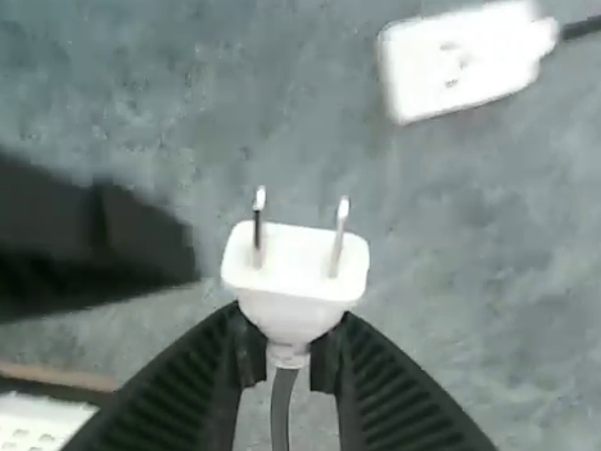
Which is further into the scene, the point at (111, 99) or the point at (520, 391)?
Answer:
point at (520, 391)
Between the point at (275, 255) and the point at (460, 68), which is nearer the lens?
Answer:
point at (275, 255)
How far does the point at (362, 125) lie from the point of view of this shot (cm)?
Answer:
21.6
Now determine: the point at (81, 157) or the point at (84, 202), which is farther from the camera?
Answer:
point at (81, 157)
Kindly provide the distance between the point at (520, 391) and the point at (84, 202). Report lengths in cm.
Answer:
24.2
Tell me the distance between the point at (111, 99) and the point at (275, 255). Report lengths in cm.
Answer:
12.6
